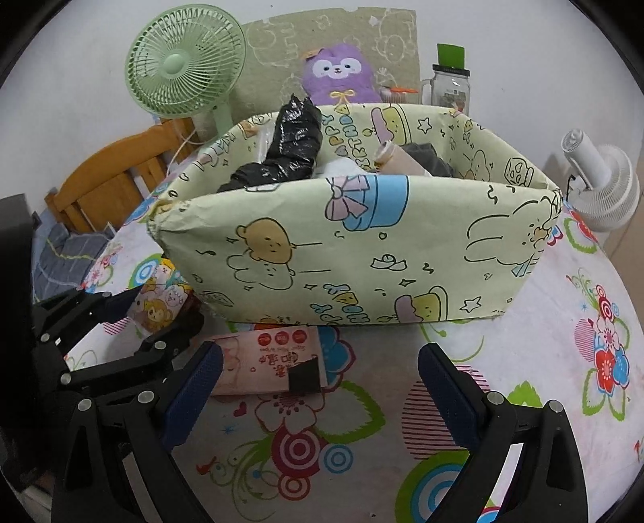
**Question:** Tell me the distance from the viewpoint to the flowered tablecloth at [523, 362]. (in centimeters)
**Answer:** 11.2

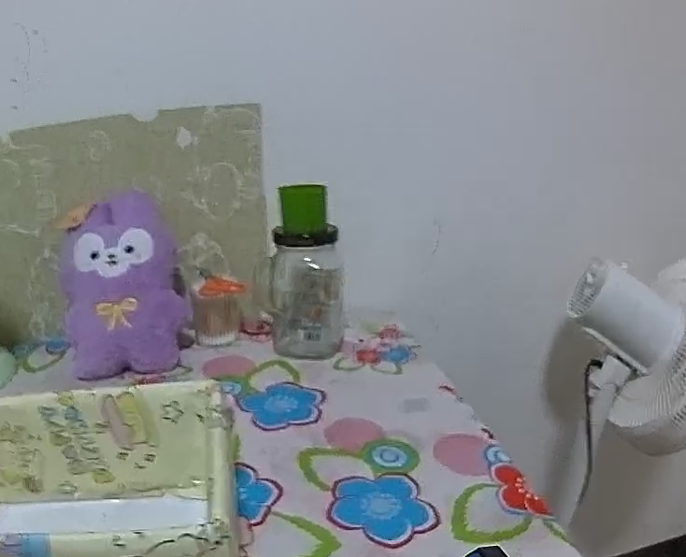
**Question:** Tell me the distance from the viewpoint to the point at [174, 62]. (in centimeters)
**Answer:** 64.9

